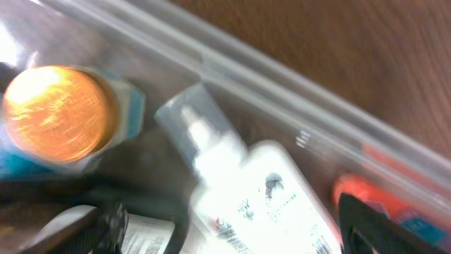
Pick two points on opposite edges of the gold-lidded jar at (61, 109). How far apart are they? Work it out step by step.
Real size ~ 3.9 cm
Opposite edges: (56, 66), (68, 162)
Size in pixels = sqrt((68 - 56)**2 + (162 - 66)**2) = 97 px
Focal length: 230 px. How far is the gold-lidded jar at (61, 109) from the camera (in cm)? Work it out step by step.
Distance from the camera = focal length * real size / size in pixels = 230 * 3.9 / 97 = 9.2 cm
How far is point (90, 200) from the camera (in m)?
0.15
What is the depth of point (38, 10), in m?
0.14
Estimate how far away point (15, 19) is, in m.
0.14
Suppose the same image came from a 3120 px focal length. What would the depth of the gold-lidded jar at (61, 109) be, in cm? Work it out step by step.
Distance from the camera = focal length * real size / size in pixels = 3120 * 3.9 / 97 = 125.4 cm
